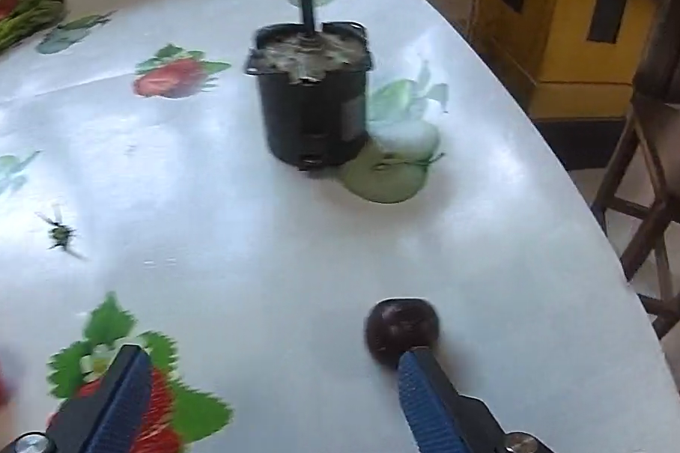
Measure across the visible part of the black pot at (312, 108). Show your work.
True size ~ 5.7 cm
Edges: (257, 87), (371, 62)
Apparent size = sqrt((371 - 257)**2 + (87 - 62)**2) = 117 px
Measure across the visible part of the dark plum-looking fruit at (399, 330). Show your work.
True size ~ 2.8 cm
Edges: (365, 346), (437, 313)
Apparent size = sqrt((437 - 365)**2 + (346 - 313)**2) = 79 px
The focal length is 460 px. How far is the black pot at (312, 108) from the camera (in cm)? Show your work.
Distance from the camera = focal length * true size / apparent size = 460 * 5.7 / 117 = 22.4 cm
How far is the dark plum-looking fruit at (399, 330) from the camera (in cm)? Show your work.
Distance from the camera = focal length * true size / apparent size = 460 * 2.8 / 79 = 16.3 cm
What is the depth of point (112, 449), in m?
0.08
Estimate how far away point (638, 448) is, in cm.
10.4
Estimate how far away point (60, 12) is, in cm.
46.0
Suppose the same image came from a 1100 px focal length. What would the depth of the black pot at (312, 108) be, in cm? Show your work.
Distance from the camera = focal length * true size / apparent size = 1100 * 5.7 / 117 = 53.6 cm
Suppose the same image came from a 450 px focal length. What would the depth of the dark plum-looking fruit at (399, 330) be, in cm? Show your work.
Distance from the camera = focal length * true size / apparent size = 450 * 2.8 / 79 = 15.9 cm
